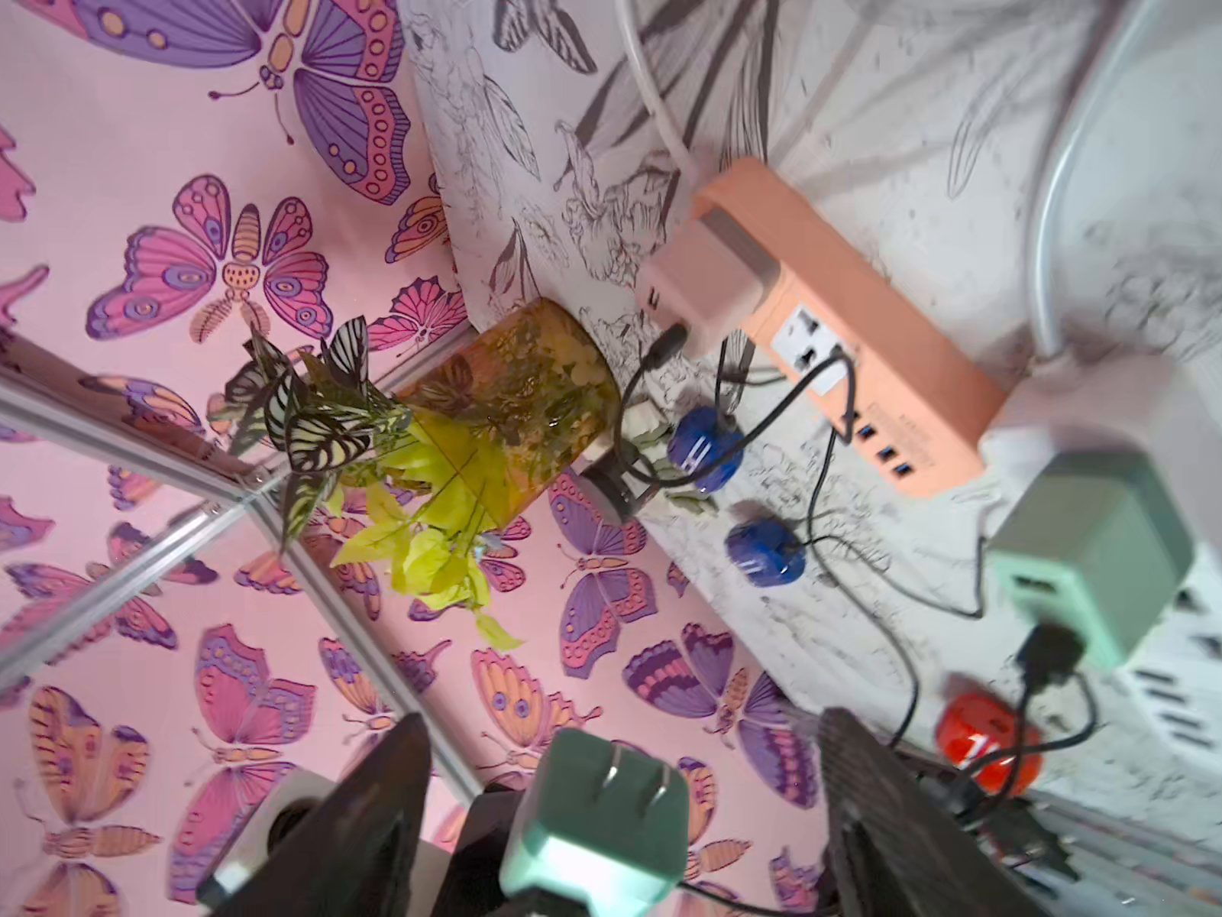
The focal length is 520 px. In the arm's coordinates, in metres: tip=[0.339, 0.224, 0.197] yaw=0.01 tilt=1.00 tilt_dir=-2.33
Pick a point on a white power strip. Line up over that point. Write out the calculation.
White power strip: at (1212, 692)
Spot straight below the gripper: (1098, 219)
Offset right in the image ≈ 0.130 m
Offset up in the image ≈ -0.090 m
Image right, in the arm's axes = (cos(yaw), sin(yaw)) = (cos(0.01), sin(0.01)) = (1.000, 0.010)
Image up, in the arm's axes = (-sin(yaw), cos(yaw)) = (-0.010, 1.000)
Move = offset right × image right + offset up × image up = 0.130 × (1.000, 0.010) + (-0.090) × (-0.010, 1.000) = (0.131, -0.089) m
Goal = tip + move = (0.339, 0.224) + (0.131, -0.089) = (0.470, 0.135) m
Length of the move = √(0.131² + (-0.089)²) = 0.158 m
Lined up before the move (within 0.02 m)? 0.158 ≥ 0.02, so no
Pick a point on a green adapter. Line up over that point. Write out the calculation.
Green adapter: at (1090, 552)
Spot straight below the gripper: (1098, 219)
Offset right in the image ≈ 0.054 m
Offset up in the image ≈ -0.030 m
Image right, in the arm's axes = (cos(yaw), sin(yaw)) = (cos(0.01), sin(0.01)) = (1.000, 0.010)
Image up, in the arm's axes = (-sin(yaw), cos(yaw)) = (-0.010, 1.000)
Move = offset right × image right + offset up × image up = 0.054 × (1.000, 0.010) + (-0.030) × (-0.010, 1.000) = (0.054, -0.029) m
Goal = tip + move = (0.339, 0.224) + (0.054, -0.029) = (0.393, 0.195) m
Length of the move = √(0.054² + (-0.029)²) = 0.061 m
Lined up before the move (within 0.02 m)? 0.061 ≥ 0.02, so no
